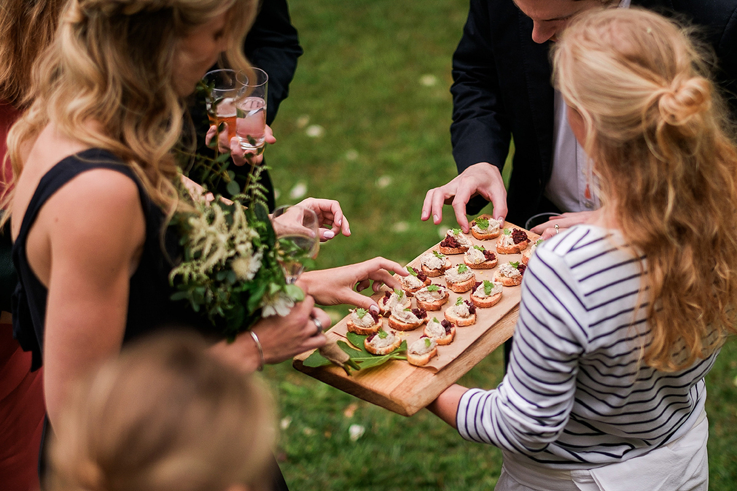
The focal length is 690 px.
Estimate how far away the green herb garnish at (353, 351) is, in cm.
244.5
